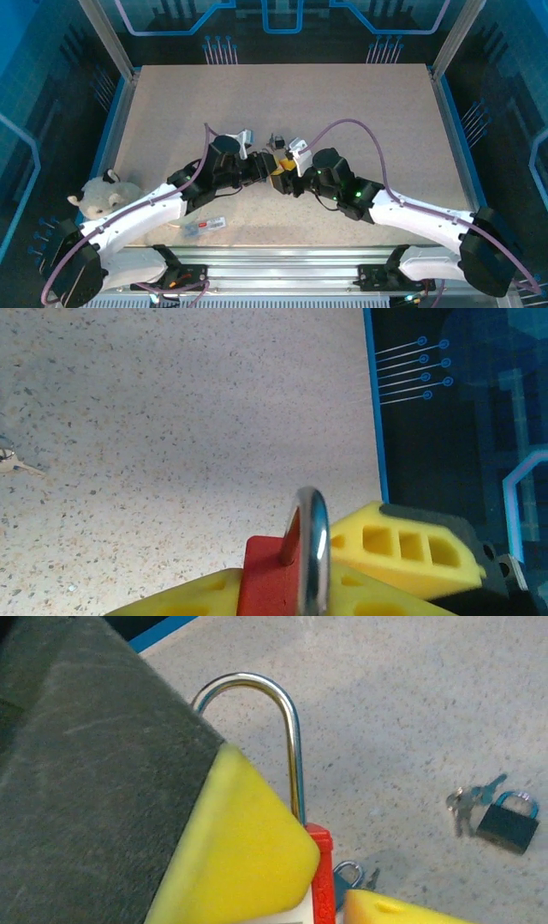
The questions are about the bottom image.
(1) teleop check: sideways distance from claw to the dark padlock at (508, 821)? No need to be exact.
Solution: That's 18 centimeters to the right.
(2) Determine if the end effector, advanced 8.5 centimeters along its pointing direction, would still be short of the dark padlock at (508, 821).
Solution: Yes
